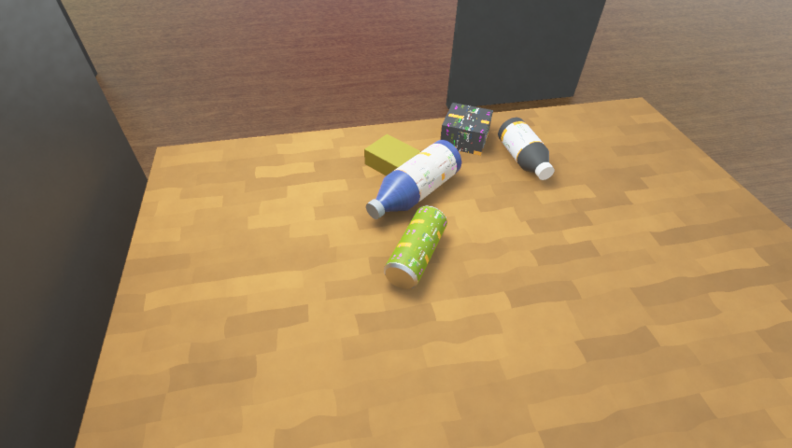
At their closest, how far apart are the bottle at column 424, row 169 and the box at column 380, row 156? Around 0.6 cm
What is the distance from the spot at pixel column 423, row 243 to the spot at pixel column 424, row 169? Around 15.2 cm
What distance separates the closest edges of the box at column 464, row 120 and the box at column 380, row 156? Around 7.5 cm
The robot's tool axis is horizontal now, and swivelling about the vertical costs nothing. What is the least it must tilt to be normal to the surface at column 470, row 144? Around 0 deg
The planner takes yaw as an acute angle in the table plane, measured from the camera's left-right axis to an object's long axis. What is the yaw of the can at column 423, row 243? Around 66 deg
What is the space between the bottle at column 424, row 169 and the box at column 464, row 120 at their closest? Around 5.7 cm
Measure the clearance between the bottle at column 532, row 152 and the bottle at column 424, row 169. Around 11.3 cm
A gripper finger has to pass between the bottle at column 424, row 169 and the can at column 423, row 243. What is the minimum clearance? Around 1.9 cm
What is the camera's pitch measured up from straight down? Around 44 deg
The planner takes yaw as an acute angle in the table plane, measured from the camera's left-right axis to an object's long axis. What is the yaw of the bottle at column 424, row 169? Around 48 deg
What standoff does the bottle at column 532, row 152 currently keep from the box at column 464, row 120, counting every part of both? Around 2.1 cm
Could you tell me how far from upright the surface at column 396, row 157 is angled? Around 90 deg
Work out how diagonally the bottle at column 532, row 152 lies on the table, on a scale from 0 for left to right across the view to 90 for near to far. Around 74 deg
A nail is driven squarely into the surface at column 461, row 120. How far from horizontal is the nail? Around 90 deg
